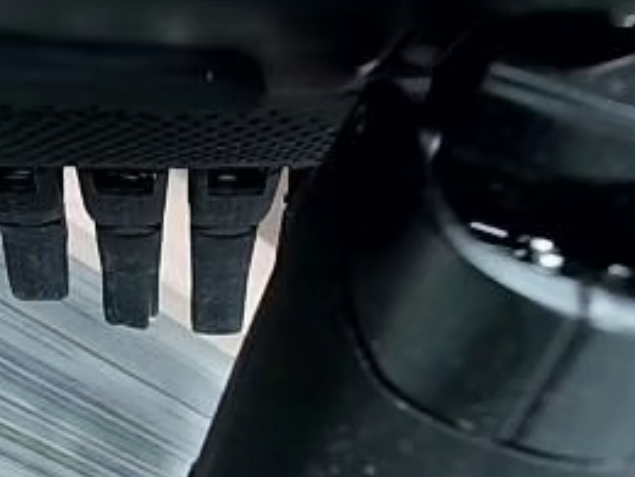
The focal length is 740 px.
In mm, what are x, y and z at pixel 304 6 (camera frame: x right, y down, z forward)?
(-1, -16, 53)

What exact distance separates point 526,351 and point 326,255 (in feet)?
0.053

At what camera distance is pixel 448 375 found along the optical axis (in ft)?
0.181

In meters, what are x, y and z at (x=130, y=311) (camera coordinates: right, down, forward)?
(-0.051, 0.020, 0.197)

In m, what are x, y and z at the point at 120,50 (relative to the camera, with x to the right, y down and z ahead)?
(-0.015, -0.014, 0.056)

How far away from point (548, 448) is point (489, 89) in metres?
0.027

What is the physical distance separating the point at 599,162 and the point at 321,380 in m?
0.026

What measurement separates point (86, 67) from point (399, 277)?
0.029m

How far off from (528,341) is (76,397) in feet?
2.258

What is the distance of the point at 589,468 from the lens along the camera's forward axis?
60 millimetres

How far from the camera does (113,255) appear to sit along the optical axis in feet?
0.533

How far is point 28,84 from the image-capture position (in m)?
0.060

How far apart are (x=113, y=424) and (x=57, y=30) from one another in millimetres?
705

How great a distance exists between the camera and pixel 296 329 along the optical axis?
0.202ft

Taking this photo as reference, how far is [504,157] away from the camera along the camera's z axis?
0.191 feet

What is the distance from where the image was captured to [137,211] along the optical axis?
0.138m

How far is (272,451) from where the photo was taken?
6.3cm

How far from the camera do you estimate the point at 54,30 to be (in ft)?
0.174
